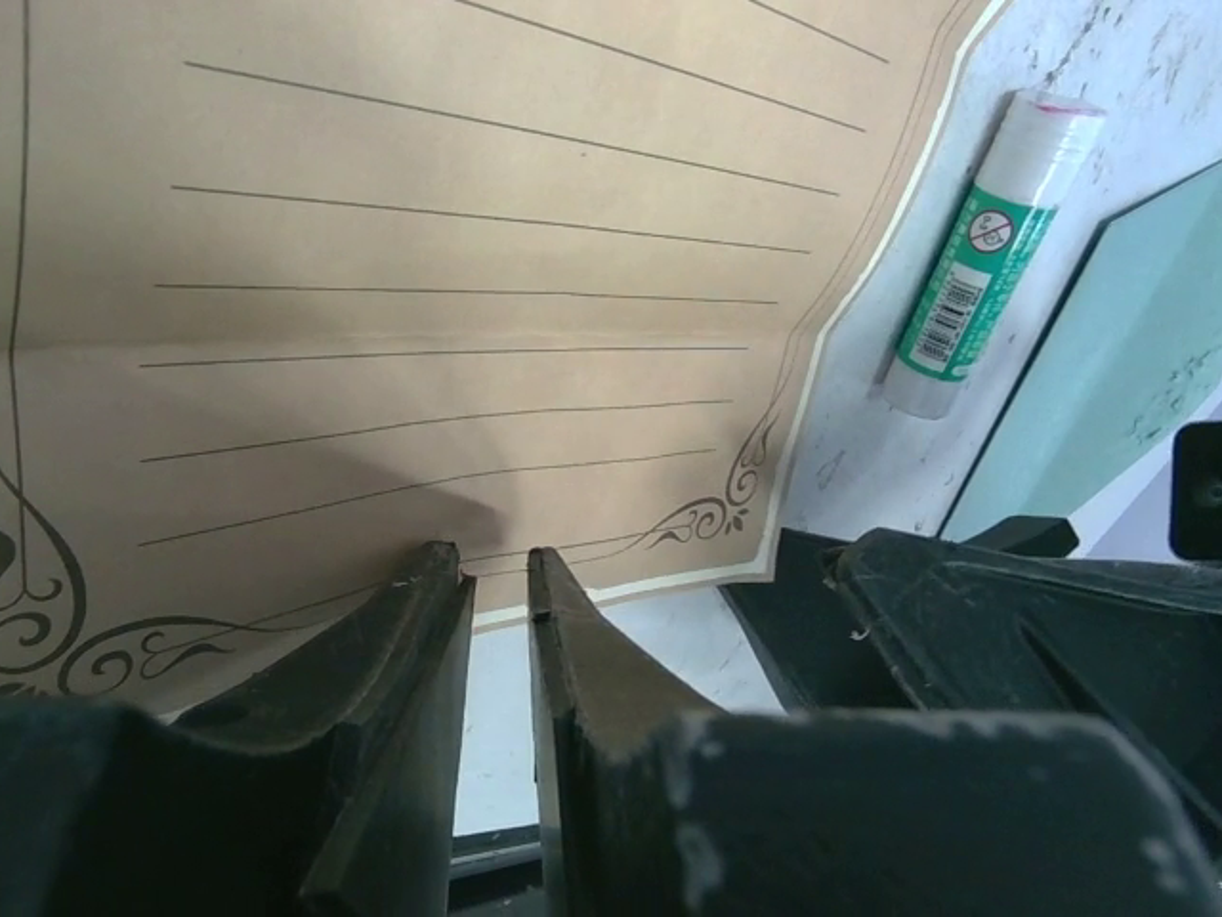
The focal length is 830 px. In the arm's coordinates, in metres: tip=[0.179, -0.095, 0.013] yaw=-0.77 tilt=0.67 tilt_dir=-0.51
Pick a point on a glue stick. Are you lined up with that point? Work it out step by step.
Glue stick: at (976, 251)
Where the gripper would land if lowered vertically: (465, 535)
Offset right in the image: about 0.142 m
Offset up in the image: about 0.020 m
Image right, in the arm's axes = (cos(yaw), sin(yaw)) = (cos(-0.77), sin(-0.77)) = (0.718, -0.696)
Image up, in the arm's axes = (-sin(yaw), cos(yaw)) = (0.696, 0.718)
Move = offset right * image right + offset up * image up = 0.142 * (0.718, -0.696) + 0.020 * (0.696, 0.718) = (0.116, -0.084) m
Goal = tip + move = (0.179, -0.095) + (0.116, -0.084) = (0.295, -0.179) m
Length of the move = sqrt(0.116^2 + (-0.084)^2) = 0.143 m
Lined up (within 0.02 m)? 0.143 >= 0.02, so no
